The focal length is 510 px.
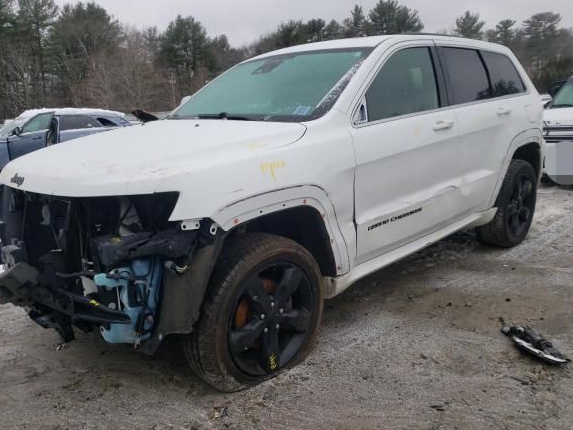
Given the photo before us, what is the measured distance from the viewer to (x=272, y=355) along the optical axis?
2819mm

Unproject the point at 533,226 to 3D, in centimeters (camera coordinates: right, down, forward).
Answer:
(285, 13, 600)

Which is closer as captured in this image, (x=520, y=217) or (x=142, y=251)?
(x=142, y=251)

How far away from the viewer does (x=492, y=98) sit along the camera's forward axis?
448 cm

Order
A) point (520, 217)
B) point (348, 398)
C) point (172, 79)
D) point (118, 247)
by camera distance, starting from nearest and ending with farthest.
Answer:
point (118, 247), point (348, 398), point (520, 217), point (172, 79)

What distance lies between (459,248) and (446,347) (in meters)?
2.22

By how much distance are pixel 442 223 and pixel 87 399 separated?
8.97 ft

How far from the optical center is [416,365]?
9.84 ft

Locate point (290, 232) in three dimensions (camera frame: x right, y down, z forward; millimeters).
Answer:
(24, 105, 3101)

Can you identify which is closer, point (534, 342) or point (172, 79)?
point (534, 342)

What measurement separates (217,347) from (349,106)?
160 cm

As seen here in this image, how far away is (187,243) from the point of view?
231cm

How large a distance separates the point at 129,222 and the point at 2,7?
47.4 meters

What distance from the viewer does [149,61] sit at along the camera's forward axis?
41.3 metres

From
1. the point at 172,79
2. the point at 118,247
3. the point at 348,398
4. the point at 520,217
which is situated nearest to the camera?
the point at 118,247

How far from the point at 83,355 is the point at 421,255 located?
3.20 meters

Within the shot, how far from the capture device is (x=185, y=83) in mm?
43614

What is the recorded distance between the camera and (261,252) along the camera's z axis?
8.67 feet

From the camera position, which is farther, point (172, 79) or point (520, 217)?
point (172, 79)

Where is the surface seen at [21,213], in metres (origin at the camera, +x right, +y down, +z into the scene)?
(-1.47, -0.01, 2.83)

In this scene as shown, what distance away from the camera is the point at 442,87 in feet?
12.9

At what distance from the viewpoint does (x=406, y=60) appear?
367 centimetres

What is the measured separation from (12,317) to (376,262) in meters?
2.77
